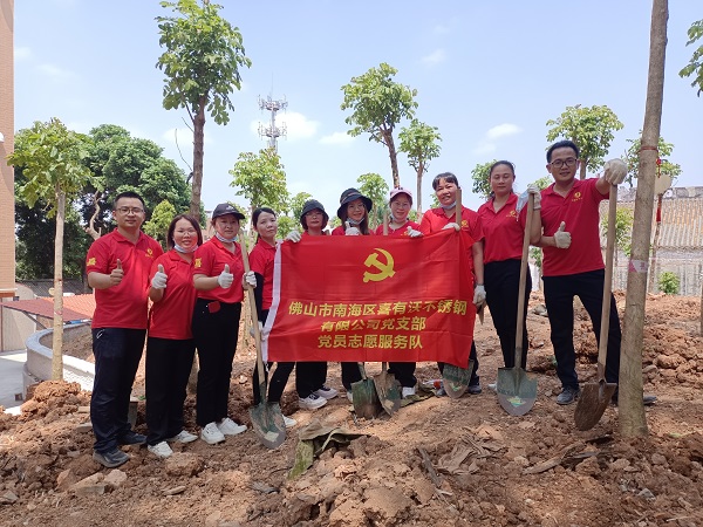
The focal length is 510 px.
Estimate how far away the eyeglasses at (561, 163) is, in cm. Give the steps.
Endpoints: (550, 165), (577, 160)
Actual size ~ 17.2 cm
Size in the image = sqrt((577 - 550)**2 + (165 - 160)**2) = 27 px
Distance from the camera = focal length * actual size / size in the image = 510 * 17.2 / 27 = 324.9 cm
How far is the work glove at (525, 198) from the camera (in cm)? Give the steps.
Endpoints: (534, 183), (534, 209)
Actual size ~ 15.3 cm
Size in the image = 209 - 183 = 26 px
Distance from the camera = focal length * actual size / size in the image = 510 * 15.3 / 26 = 300.1 cm
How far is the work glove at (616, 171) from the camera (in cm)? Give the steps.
Endpoints: (616, 158), (616, 185)
Actual size ~ 15.7 cm
Size in the image = 185 - 158 = 27 px
Distance from the camera = focal length * actual size / size in the image = 510 * 15.7 / 27 = 296.6 cm
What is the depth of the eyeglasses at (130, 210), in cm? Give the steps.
Endpoints: (116, 211), (144, 210)
Actual size ~ 17.6 cm
Size in the image = sqrt((144 - 116)**2 + (211 - 210)**2) = 28 px
Distance from the camera = focal length * actual size / size in the image = 510 * 17.6 / 28 = 320.6 cm
